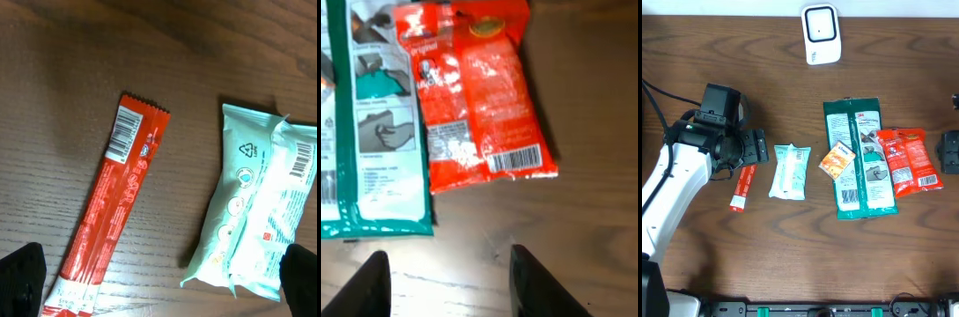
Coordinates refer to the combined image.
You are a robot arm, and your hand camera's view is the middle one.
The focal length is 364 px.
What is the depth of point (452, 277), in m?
0.338
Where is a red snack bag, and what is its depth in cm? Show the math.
Position in the image: (467, 93)
Endpoints: (420, 101), (527, 82)
Apparent size = sqrt((527 - 420)^2 + (101 - 82)^2) = 109 px
True size: about 8.8 cm
Depth = focal length * true size / apparent size = 364 * 8.8 / 109 = 29.4 cm
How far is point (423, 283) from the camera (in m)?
0.341
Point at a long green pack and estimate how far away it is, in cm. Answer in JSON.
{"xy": [355, 93], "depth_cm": 31.9}
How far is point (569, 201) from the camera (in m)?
0.320
